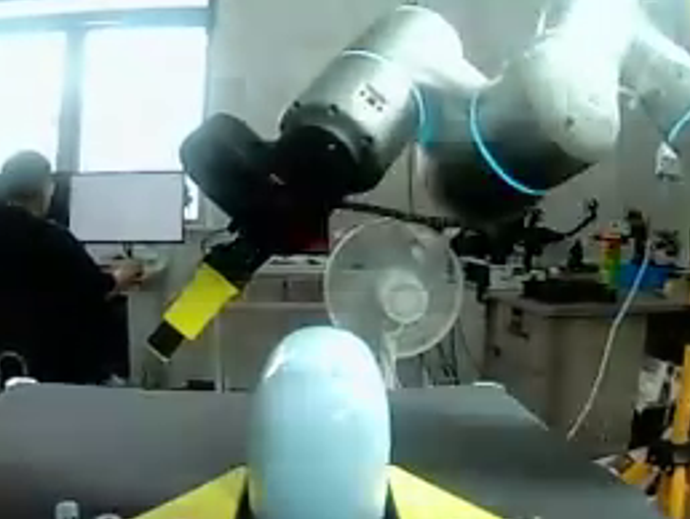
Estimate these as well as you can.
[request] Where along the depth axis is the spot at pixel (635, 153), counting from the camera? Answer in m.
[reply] 2.91m
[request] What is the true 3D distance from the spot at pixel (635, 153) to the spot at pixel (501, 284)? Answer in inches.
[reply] 67in
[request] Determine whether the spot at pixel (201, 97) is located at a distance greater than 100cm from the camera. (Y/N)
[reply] Y
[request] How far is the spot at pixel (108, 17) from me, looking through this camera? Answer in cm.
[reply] 267cm
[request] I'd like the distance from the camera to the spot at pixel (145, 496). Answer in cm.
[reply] 42cm
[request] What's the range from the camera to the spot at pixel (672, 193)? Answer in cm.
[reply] 293cm
